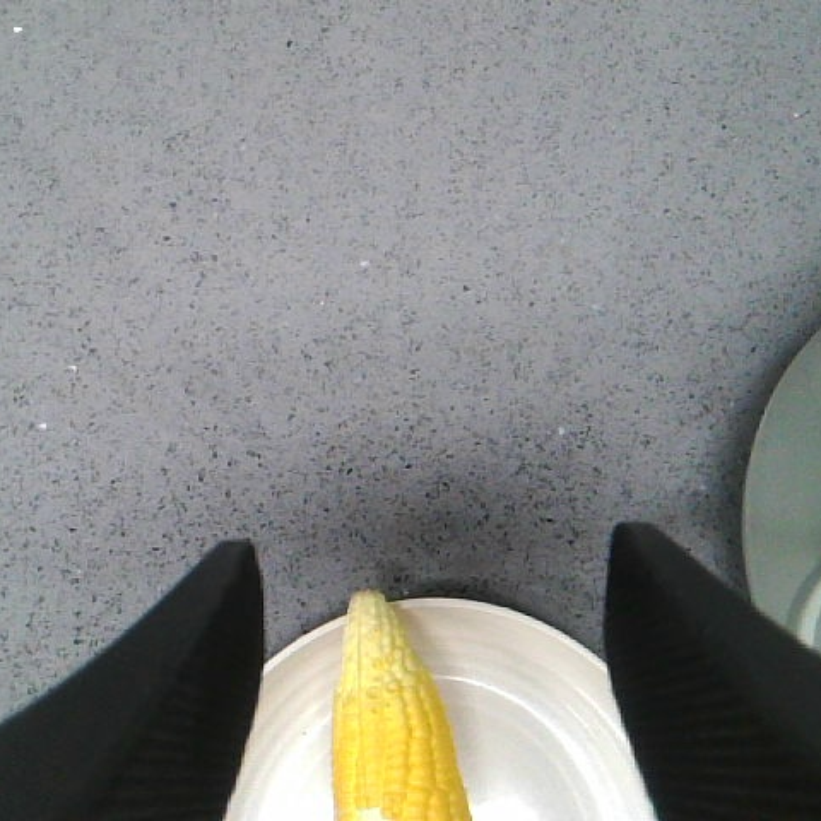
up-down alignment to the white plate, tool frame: 17.7 cm down
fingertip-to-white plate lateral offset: 4.5 cm right
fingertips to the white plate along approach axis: 15.3 cm
